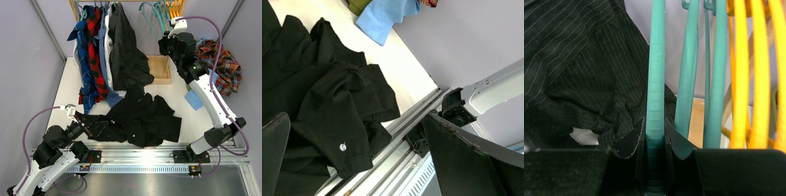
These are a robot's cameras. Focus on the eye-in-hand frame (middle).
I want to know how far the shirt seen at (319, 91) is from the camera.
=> The camera sees the shirt seen at (319, 91) at a depth of 35.2 cm.
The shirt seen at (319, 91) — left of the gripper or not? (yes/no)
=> yes
